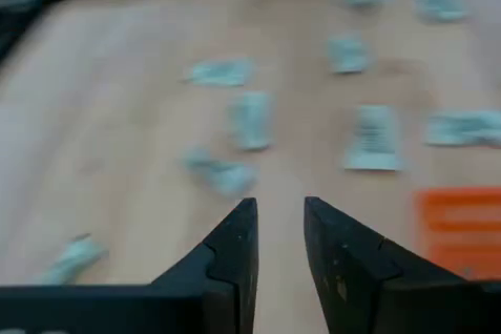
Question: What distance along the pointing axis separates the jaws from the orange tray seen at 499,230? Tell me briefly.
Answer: About 6.5 cm.

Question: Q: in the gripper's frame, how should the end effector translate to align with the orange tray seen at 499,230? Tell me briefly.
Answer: I'd say 13.1 cm to the right and 5.2 cm down.

